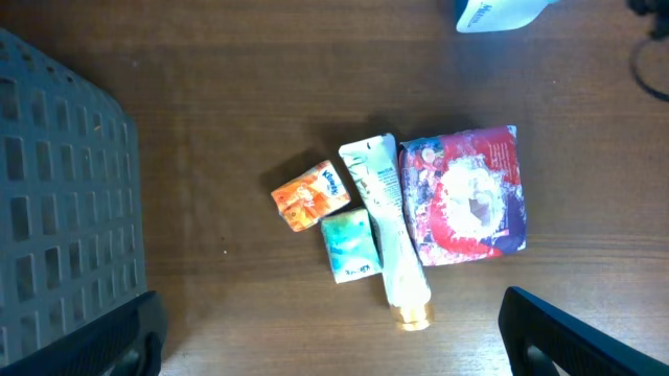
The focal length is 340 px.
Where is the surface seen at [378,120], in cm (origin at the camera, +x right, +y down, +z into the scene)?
(5.1, -8.0, 39.8)

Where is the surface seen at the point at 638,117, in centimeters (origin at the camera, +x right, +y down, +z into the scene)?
(36.8, -8.7, 40.8)

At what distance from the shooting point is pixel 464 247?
34.8 cm

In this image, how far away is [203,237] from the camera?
0.394 m

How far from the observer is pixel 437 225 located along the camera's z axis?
1.134 ft

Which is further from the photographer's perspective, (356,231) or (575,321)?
(356,231)

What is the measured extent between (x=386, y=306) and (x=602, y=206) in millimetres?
291

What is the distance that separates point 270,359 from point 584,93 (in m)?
0.494

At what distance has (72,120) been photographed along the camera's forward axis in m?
0.269

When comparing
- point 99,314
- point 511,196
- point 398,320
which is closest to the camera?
point 99,314

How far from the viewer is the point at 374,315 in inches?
15.86

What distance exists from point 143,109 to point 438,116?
13.48 inches

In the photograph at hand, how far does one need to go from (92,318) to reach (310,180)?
0.229 meters

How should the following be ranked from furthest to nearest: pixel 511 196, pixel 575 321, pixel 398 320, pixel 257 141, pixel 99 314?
pixel 257 141 > pixel 398 320 > pixel 511 196 > pixel 99 314 > pixel 575 321

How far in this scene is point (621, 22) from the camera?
405mm

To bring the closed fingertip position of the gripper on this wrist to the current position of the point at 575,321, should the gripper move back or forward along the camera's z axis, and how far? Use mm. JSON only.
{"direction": "back", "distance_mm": 23}

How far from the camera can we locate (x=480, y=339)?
16.06 inches

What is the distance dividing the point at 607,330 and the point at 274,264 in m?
0.416

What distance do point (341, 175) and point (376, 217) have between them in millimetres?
71

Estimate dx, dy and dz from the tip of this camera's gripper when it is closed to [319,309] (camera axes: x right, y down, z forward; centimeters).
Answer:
(-1.8, 10.9, 30.5)

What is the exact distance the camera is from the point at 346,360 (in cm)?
40.3

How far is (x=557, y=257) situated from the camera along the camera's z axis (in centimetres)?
40.9

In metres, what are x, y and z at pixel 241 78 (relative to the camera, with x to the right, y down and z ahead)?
(-0.108, -0.127, 0.391)

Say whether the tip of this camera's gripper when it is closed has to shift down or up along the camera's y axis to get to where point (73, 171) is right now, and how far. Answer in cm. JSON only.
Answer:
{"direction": "up", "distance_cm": 4.7}

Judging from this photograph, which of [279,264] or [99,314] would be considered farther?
[279,264]

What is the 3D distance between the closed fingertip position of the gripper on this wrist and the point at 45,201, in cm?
24.1

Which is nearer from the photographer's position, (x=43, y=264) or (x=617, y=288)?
(x=43, y=264)
